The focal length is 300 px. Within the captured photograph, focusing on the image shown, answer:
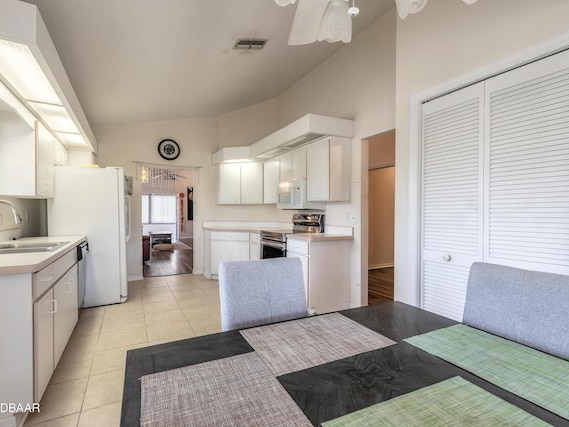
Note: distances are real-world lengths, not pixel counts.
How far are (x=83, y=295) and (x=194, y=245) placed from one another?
2268 millimetres

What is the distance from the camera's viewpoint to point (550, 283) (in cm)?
112

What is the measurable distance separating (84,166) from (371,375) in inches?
163

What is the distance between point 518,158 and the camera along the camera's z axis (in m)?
1.81

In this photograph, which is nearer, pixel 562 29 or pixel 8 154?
pixel 562 29

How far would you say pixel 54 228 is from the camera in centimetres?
346

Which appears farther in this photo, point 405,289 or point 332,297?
point 332,297

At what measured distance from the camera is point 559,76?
163cm

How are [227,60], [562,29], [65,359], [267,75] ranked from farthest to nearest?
[267,75], [227,60], [65,359], [562,29]

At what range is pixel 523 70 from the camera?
5.82ft

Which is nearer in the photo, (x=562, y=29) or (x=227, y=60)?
(x=562, y=29)

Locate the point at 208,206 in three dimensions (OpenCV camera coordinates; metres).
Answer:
(-1.44, -0.13, 5.67)

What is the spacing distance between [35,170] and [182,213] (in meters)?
9.61

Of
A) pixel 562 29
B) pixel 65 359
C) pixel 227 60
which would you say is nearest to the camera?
pixel 562 29

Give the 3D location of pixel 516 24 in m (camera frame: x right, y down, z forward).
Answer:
(1.36, -1.11, 1.79)

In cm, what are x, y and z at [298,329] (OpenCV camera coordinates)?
(5, 45, 118)

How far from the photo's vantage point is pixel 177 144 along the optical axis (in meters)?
5.42

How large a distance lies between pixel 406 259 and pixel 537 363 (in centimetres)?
160

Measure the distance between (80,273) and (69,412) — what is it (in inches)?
78.7

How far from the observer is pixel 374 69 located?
346 centimetres

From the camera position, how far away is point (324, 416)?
0.70 metres

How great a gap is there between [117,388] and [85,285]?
2022 millimetres

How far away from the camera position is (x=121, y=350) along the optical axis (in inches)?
102
